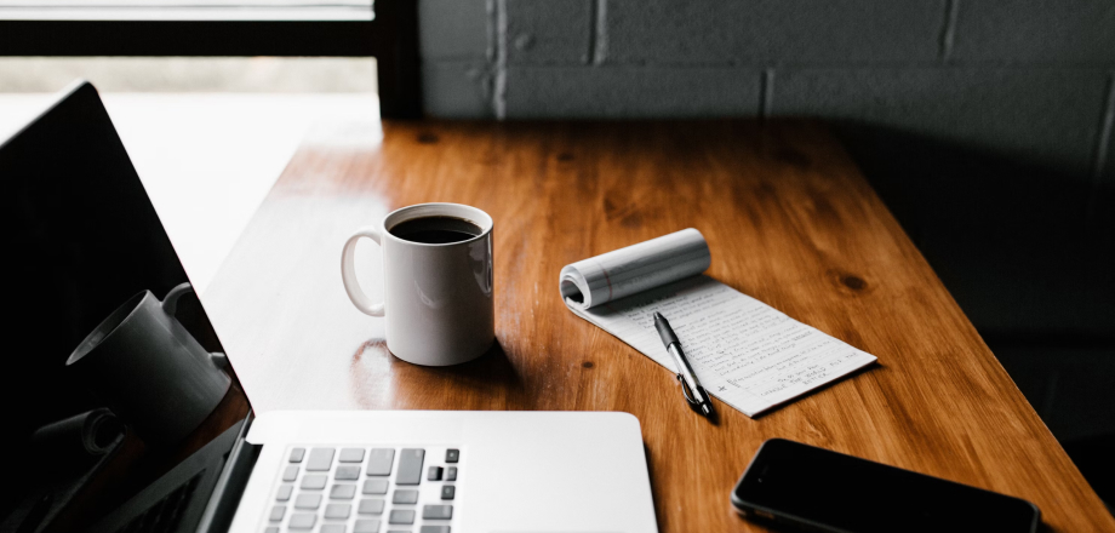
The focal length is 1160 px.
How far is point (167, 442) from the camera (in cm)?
67.1
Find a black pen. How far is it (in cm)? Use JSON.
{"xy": [682, 367], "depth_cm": 82.6}
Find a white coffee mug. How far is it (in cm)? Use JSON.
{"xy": [430, 287], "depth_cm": 80.3}
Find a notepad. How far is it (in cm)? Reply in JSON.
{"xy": [704, 322], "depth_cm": 90.2}
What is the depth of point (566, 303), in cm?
93.2
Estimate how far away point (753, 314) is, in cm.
91.9
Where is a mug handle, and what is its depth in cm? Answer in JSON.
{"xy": [352, 271], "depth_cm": 86.0}
